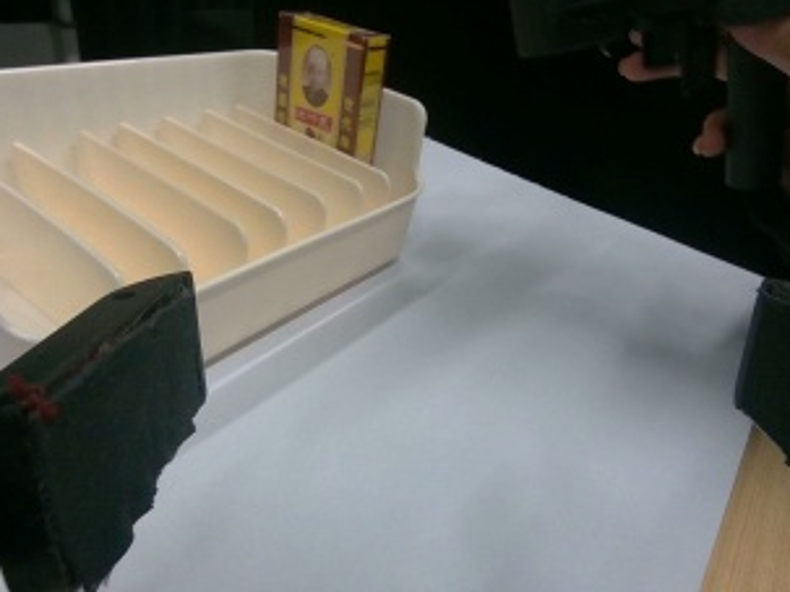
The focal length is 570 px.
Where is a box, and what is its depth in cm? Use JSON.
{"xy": [329, 74], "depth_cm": 31.0}
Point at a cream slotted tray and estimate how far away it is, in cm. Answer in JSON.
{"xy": [69, 181], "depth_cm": 24.2}
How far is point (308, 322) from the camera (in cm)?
29.0
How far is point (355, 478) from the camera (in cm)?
21.7
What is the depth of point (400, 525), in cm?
20.4
